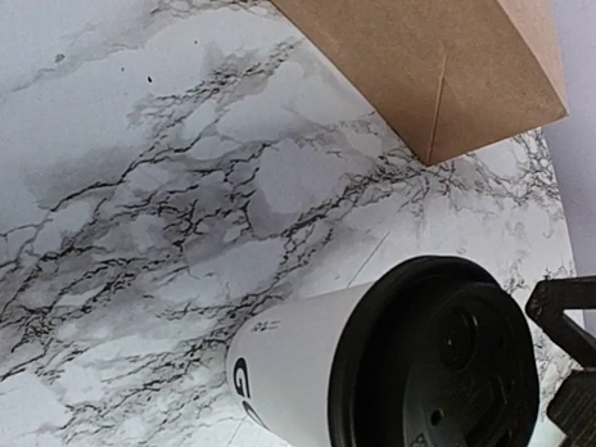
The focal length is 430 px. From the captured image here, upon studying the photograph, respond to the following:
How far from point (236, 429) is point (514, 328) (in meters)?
0.14

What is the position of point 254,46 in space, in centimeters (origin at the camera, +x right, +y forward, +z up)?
(-2.7, 25.2, 10.8)

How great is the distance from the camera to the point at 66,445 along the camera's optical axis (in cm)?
15.4

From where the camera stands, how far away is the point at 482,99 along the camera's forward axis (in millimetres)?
252

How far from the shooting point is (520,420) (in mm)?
126

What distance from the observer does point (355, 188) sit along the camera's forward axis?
0.902 ft

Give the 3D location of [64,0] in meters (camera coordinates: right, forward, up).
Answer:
(-0.124, 0.189, 0.120)

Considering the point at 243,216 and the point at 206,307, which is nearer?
the point at 206,307

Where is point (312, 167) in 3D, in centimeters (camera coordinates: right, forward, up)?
(0.9, 25.8, 3.3)

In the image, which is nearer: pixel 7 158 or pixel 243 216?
pixel 7 158

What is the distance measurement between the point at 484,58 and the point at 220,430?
253 millimetres

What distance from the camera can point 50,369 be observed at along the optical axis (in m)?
0.16

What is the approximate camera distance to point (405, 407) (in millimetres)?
103

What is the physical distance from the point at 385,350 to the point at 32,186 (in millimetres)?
162

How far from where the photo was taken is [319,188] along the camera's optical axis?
0.26 metres

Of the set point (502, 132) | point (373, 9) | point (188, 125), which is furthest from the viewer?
point (502, 132)

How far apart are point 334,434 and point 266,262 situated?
130 millimetres

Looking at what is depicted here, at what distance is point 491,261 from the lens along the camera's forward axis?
0.35 m

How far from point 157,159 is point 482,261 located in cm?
27.0

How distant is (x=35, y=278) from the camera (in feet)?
0.54

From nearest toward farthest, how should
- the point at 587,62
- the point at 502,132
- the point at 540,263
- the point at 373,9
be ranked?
the point at 373,9, the point at 502,132, the point at 540,263, the point at 587,62

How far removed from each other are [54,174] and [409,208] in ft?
0.74

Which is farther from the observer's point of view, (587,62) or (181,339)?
(587,62)
